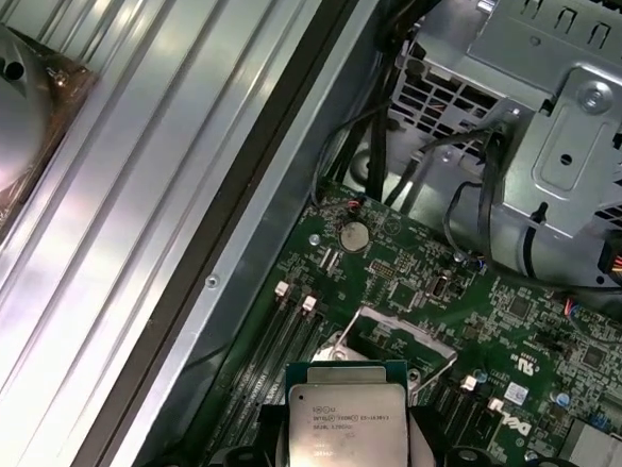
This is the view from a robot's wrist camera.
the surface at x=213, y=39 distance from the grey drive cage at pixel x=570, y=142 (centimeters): 27.4
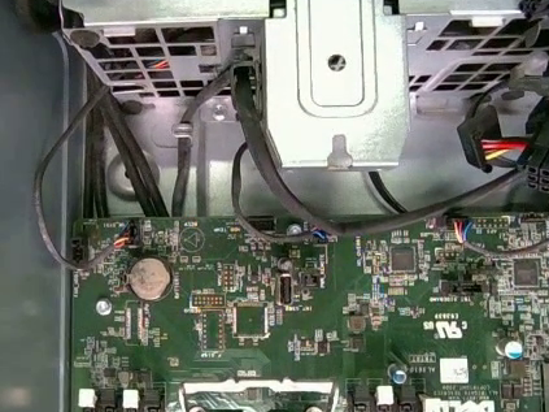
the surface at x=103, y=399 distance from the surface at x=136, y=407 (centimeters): 1.6
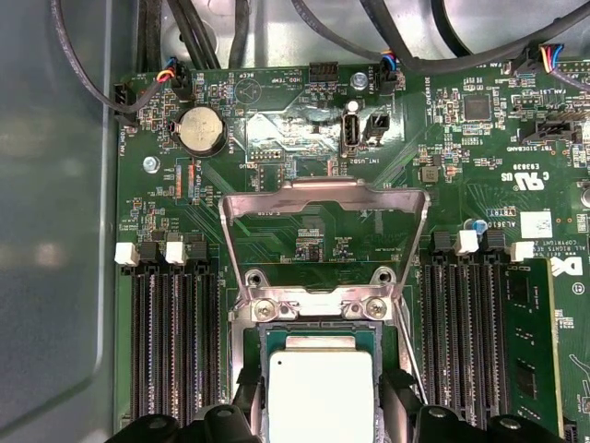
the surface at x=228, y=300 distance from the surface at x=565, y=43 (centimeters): 19.8
